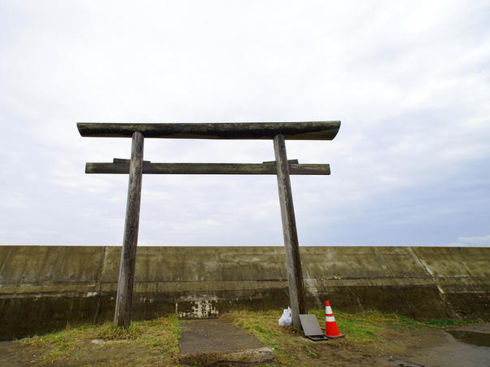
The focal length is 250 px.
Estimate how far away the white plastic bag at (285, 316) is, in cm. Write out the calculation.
Edge pixels: (287, 307), (286, 326)
True size ~ 37.3 cm
Apparent size = sqrt((287 - 286)**2 + (326 - 307)**2) = 19 px
Distance from the camera = focal length * true size / apparent size = 250 * 37.3 / 19 = 490.8 cm
